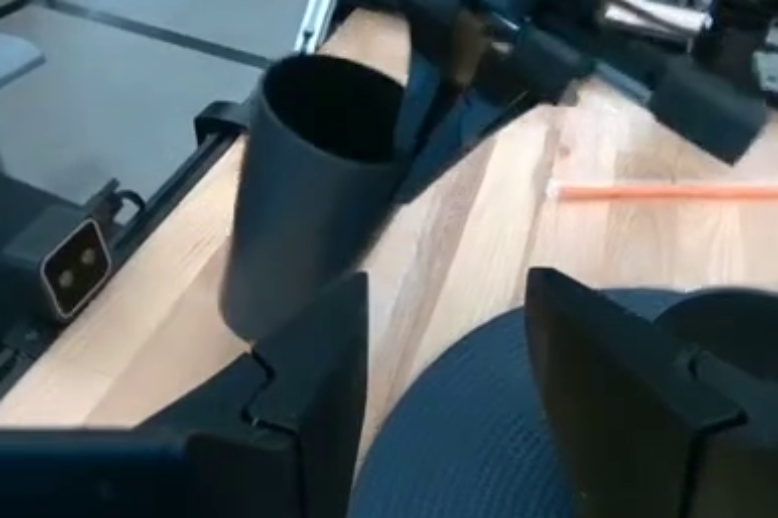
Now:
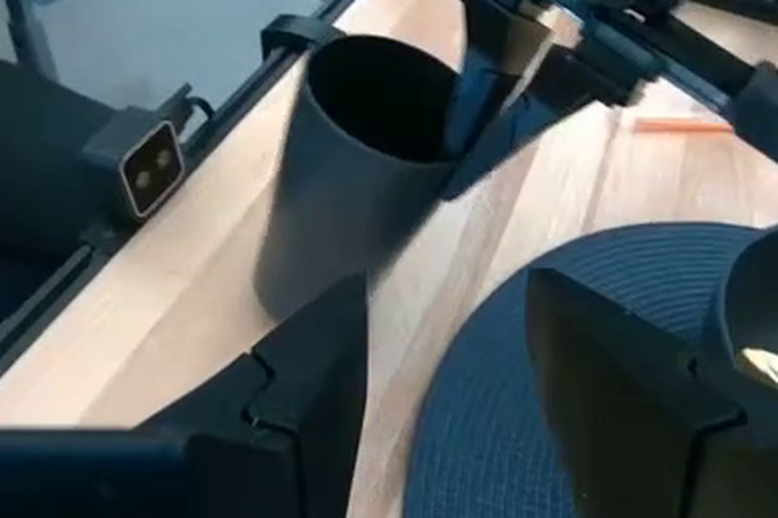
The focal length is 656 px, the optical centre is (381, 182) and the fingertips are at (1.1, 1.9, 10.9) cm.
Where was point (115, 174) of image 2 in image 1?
[37, 276]
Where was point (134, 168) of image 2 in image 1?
[56, 267]
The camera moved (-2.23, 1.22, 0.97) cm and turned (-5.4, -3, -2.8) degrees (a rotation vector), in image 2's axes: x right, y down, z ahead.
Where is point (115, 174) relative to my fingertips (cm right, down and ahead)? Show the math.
Same point in image 1: (37, 276)
Lens distortion: small
Without the rotation = (37, 276) rotated by (5.4, 3, 2.8) degrees = (80, 197)
Disparity in x = 80 - 115 = -35 px
Pixels from centre = 80 - 381 = -301 px
Depth = (focal length * move right - pixels from centre * move ahead) / disparity = (656 * (-2.23) - (-301) * 0.97) / (-35) = (-1462.88 - (-291.97)) / (-35) = -1170.91 / (-35) = 33.5 cm
Right of the camera = (x - centre x) * depth / focal length = (115 - 381) * 33.5 / 656 = -13.6 cm
Down from the camera = (y - centre y) * depth / focal length = (174 - 182) * 33.5 / 656 = -0.4 cm
Offset = (right, down, depth) - fingertips = (-13.6, -0.4, 33.5) - (1.1, 1.9, 10.9) = (-14.7, -2.3, 22.6) cm
If I closed now, would that point be between the fingertips? no
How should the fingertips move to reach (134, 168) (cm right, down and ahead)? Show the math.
Same point in image 1: (56, 267)
Lens distortion: small
Without the rotation = (56, 267) rotated by (5.4, 3, 2.8) degrees = (98, 189)
Disparity in x = 98 - 134 = -36 px
Pixels from centre = 98 - 381 = -283 px
Depth = (focal length * move right - pixels from centre * move ahead) / disparity = (656 * (-2.23) - (-283) * 0.97) / (-36) = (-1462.88 - (-274.51)) / (-36) = -1188.37 / (-36) = 33.0 cm
Right of the camera = (x - centre x) * depth / focal length = (134 - 381) * 33.0 / 656 = -12.4 cm
Down from the camera = (y - centre y) * depth / focal length = (168 - 182) * 33.0 / 656 = -0.7 cm
Offset = (right, down, depth) - fingertips = (-12.4, -0.7, 33.0) - (1.1, 1.9, 10.9) = (-13.5, -2.6, 22.1) cm
If I closed now, would that point be between the fingertips? no
